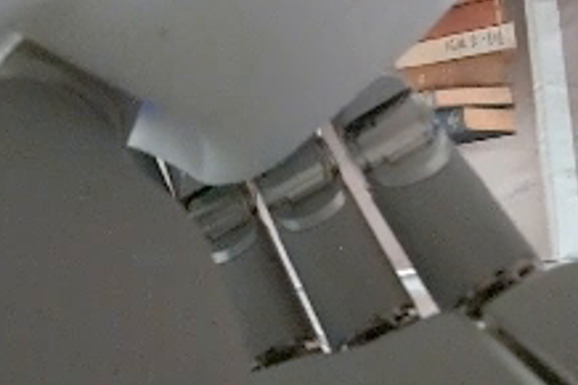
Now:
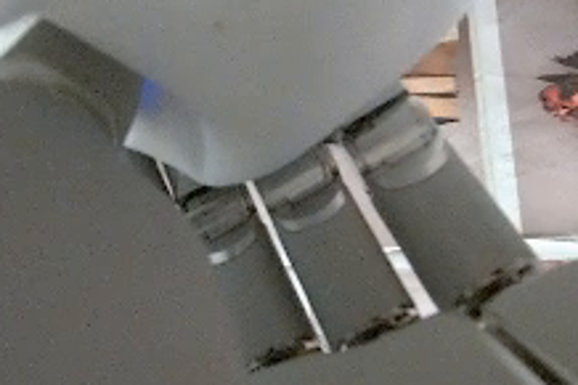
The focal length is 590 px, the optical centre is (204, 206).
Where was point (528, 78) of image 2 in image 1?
out of view
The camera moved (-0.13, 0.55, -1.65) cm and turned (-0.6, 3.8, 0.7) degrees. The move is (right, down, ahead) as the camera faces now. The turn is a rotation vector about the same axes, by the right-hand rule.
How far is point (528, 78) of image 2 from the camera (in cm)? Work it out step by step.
In image 1: out of view, so can't triangulate
Depth ≈ 42.2 cm
